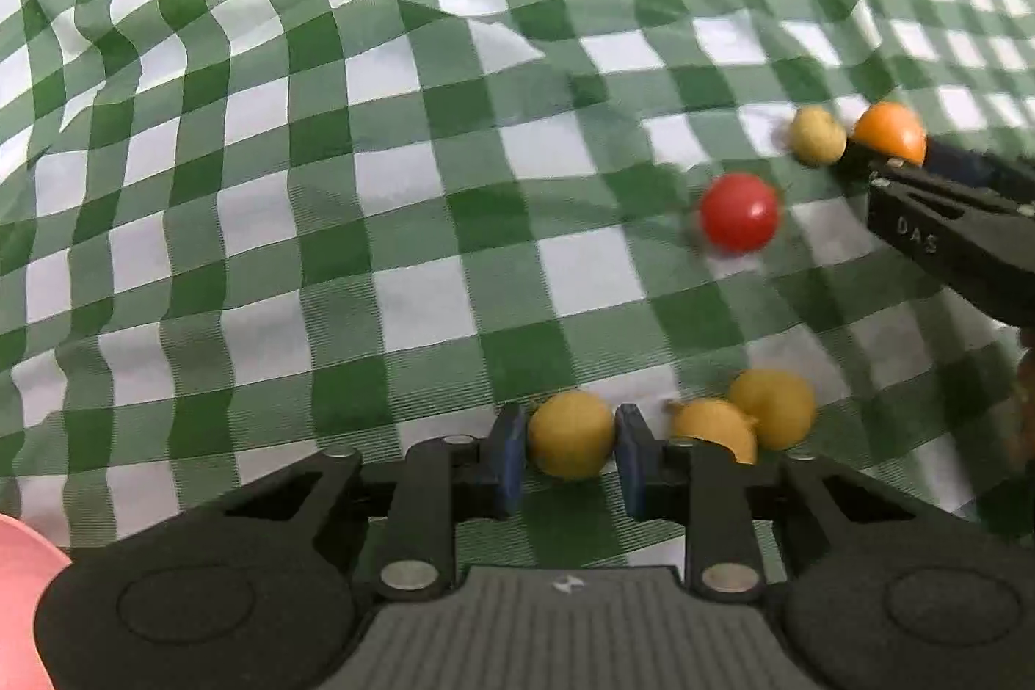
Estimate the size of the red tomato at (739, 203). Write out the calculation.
True size ≈ 3.0 cm
Edge pixels: (739, 173), (739, 252)
Apparent size = 252 - 173 = 79 px
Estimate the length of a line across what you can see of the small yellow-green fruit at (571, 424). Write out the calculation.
True size ≈ 2.3 cm
Edge pixels: (571, 390), (571, 479)
Apparent size = 479 - 390 = 89 px
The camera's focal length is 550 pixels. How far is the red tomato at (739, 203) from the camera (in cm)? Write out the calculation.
Depth = focal length * true size / apparent size = 550 * 3.0 / 79 = 20.9 cm
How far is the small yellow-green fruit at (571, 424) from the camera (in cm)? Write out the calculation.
Depth = focal length * true size / apparent size = 550 * 2.3 / 89 = 14.2 cm
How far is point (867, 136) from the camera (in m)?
0.220
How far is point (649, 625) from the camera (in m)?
0.051
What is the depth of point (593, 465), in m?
0.134
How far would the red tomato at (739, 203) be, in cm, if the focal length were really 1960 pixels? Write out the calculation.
Depth = focal length * true size / apparent size = 1960 * 3.0 / 79 = 74.4 cm
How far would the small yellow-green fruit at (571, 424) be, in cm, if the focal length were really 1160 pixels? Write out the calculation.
Depth = focal length * true size / apparent size = 1160 * 2.3 / 89 = 30.0 cm
